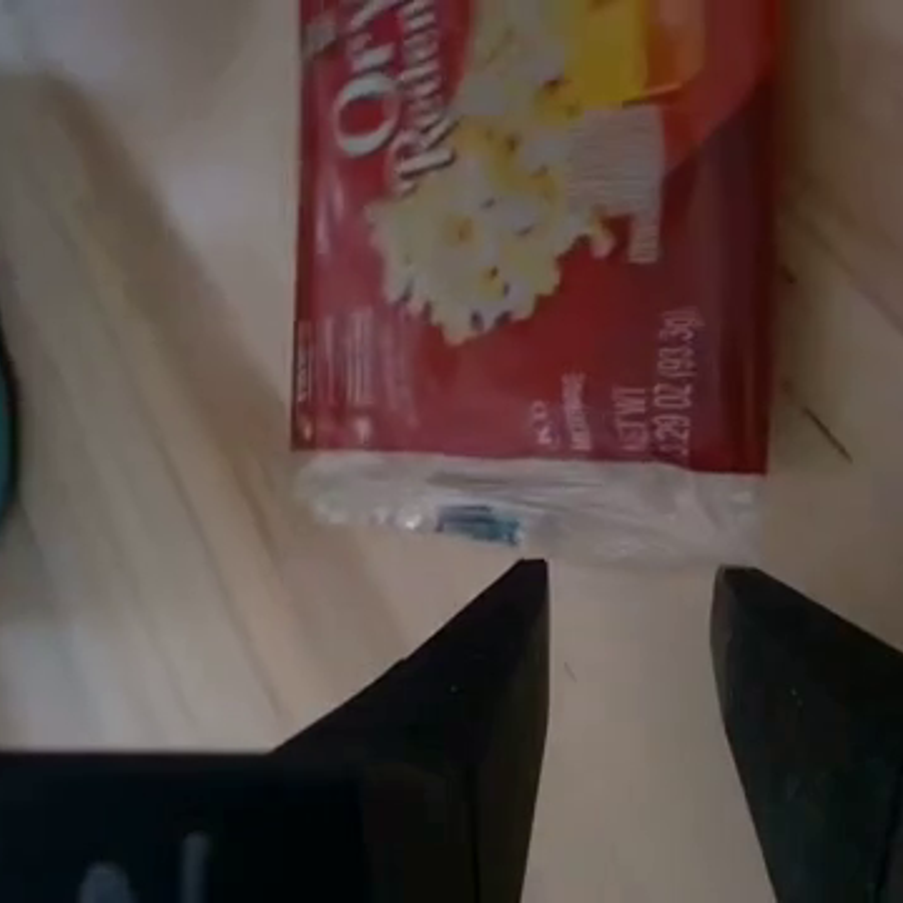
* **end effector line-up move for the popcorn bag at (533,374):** 1.5 centimeters to the left and 2.7 centimeters up
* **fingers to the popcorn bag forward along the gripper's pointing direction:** 1.8 centimeters
